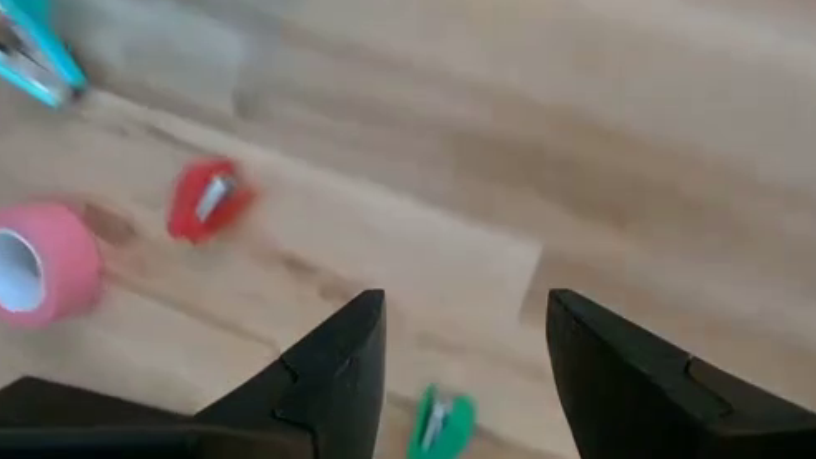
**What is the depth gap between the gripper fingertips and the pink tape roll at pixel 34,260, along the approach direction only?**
Approximately 0.148m.

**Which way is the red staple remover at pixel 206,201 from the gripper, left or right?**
Left.

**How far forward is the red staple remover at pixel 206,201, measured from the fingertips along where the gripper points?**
Approximately 0.128m.

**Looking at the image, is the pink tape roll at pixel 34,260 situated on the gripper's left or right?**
Left.

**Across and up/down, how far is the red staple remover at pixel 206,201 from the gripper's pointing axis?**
Left: 0.106m; down: 0.021m.

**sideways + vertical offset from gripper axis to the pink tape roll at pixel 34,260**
Left: 0.208m; down: 0.060m.

